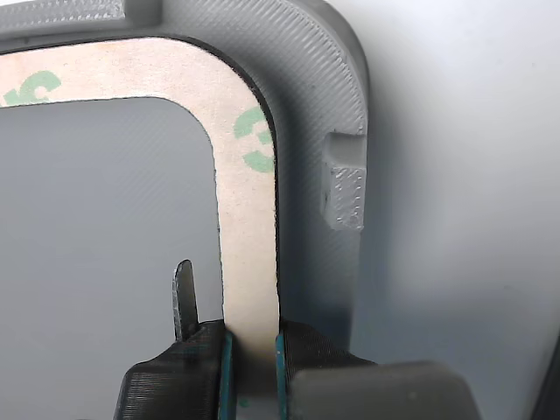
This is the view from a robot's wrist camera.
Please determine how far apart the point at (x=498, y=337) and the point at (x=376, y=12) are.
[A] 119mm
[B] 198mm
A
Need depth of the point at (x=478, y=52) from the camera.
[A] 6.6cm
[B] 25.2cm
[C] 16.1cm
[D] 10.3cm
C
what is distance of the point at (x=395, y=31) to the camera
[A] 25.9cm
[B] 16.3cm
B
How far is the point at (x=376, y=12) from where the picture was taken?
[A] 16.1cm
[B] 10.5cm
A
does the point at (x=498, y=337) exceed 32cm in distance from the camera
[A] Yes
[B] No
B
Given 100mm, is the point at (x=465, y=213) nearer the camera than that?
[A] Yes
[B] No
B
